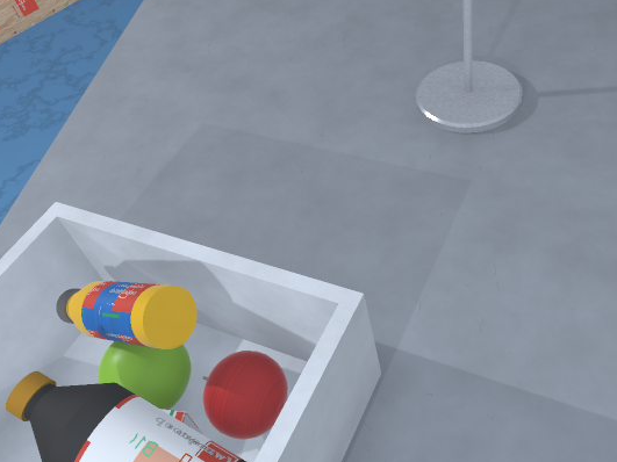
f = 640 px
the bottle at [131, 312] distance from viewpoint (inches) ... 18.6
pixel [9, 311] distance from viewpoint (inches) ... 22.0
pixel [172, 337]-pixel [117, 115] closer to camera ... pixel [172, 337]
